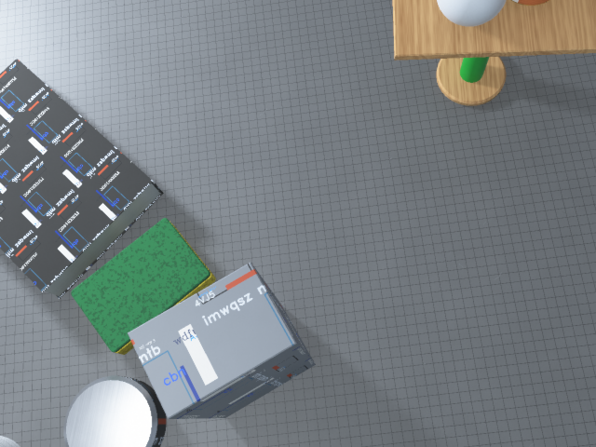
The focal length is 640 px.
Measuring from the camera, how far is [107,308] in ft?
1.948

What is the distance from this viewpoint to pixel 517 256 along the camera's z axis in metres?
0.601

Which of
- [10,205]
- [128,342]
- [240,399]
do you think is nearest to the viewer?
[240,399]

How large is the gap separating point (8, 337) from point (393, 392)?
37.6 cm

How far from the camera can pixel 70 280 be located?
62.8cm

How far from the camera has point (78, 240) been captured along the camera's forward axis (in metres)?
0.609

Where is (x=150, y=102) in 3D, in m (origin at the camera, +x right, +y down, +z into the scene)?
(-0.159, -0.130, 0.686)

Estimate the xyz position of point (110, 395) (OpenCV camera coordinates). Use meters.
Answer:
(-0.167, 0.153, 0.565)

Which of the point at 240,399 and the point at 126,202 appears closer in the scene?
the point at 240,399

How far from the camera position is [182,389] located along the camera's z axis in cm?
41.3

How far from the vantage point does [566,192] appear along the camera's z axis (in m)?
0.614

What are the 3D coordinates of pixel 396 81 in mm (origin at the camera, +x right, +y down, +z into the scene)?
(103, -149, 666)

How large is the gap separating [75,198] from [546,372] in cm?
46.9

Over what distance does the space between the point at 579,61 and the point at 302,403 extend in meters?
0.442

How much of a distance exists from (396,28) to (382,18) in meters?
0.160

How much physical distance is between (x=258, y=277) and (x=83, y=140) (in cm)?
30.8

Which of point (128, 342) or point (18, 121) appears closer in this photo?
point (128, 342)

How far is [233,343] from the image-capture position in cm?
41.9

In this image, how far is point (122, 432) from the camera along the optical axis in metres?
0.555

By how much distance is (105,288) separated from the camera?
60.0 cm

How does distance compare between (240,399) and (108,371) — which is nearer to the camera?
(240,399)

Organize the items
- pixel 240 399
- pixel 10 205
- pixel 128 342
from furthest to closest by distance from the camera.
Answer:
pixel 10 205, pixel 128 342, pixel 240 399

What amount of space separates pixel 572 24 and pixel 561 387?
31.2cm
